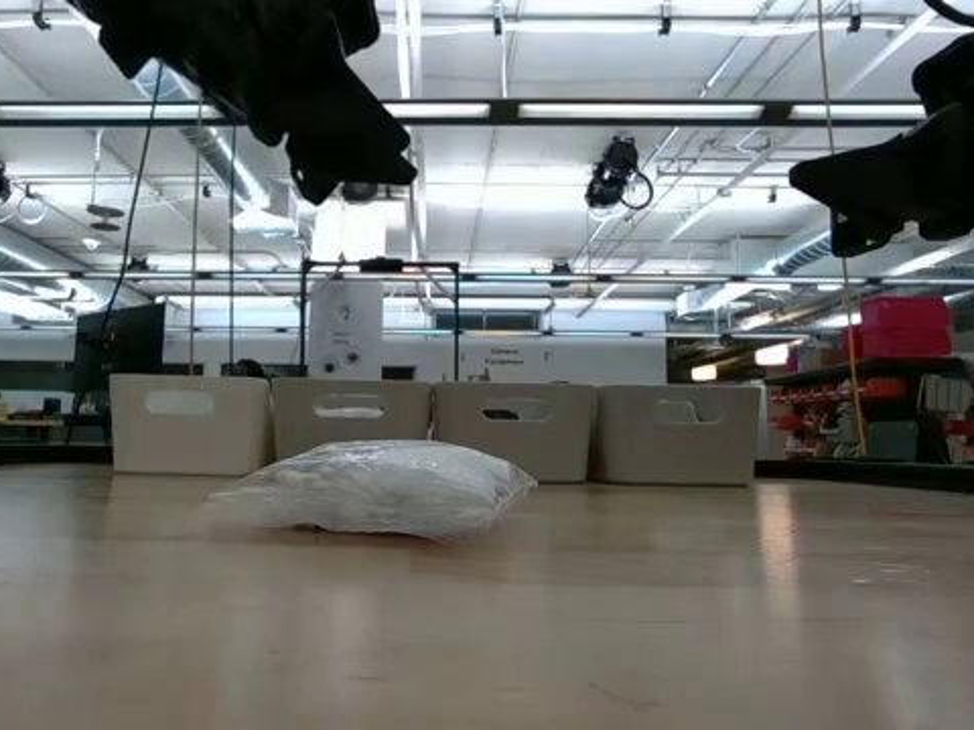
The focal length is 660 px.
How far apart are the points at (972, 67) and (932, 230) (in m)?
0.091
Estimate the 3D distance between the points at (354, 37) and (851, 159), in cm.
30.5
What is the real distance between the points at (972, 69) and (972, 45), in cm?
1.3
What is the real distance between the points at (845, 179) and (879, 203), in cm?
2.3
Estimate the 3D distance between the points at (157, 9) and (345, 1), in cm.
11.4
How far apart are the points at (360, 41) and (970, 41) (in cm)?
35.2
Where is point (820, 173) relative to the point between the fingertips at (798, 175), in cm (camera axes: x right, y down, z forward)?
0.8, 0.1, -0.9
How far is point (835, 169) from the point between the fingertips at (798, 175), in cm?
1.8
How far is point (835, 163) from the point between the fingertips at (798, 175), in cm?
1.8
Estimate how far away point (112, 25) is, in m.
0.410
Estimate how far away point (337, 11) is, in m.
0.401
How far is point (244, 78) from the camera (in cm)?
38.1
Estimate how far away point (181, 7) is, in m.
0.393
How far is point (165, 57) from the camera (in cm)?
41.3
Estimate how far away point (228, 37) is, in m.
0.313
